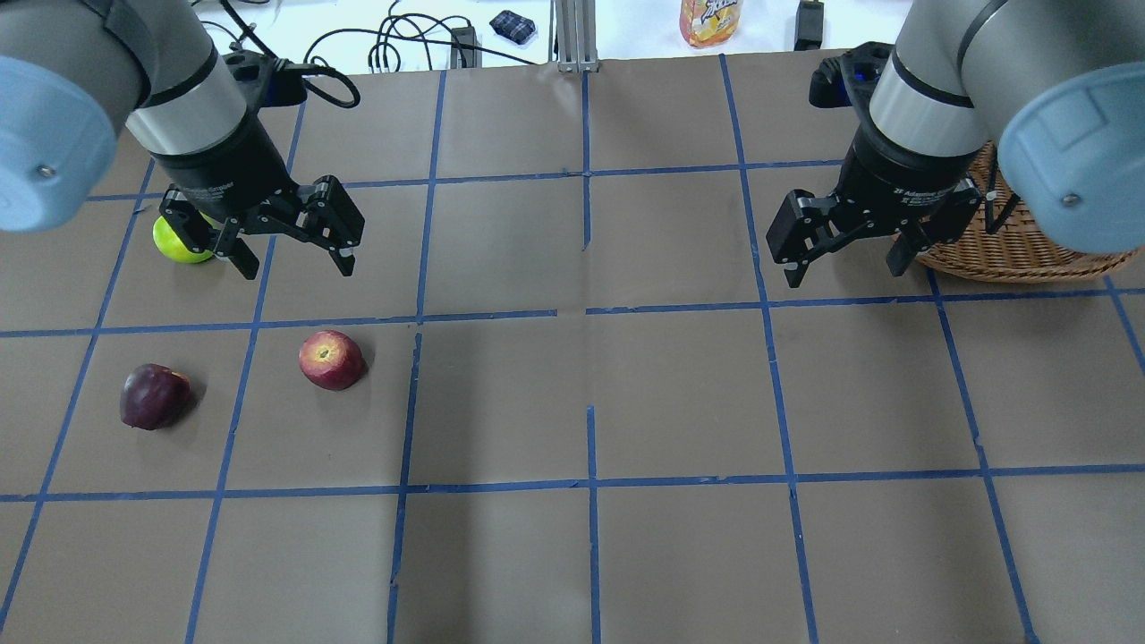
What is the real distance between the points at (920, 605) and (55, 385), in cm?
116.7
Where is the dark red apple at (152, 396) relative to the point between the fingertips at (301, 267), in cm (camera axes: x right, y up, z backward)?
-28.1, -14.7, -20.8
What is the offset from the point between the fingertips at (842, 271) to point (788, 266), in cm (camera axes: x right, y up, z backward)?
-5.6, 0.2, 2.6
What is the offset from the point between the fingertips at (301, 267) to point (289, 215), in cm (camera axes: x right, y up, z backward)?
2.5, 3.6, 7.8
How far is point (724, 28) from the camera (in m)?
1.154
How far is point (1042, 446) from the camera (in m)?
0.777
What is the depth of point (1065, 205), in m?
0.249
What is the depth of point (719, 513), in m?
0.766
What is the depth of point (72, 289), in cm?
94.9
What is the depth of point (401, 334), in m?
0.890
